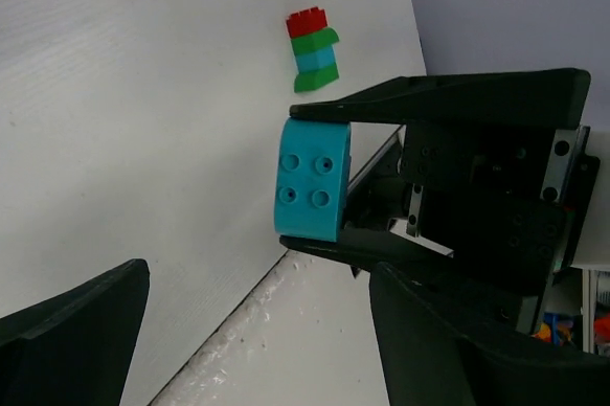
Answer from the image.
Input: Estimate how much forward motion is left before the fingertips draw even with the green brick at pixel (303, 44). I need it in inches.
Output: 14.0
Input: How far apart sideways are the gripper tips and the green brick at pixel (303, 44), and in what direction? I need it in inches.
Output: 1.6 to the right
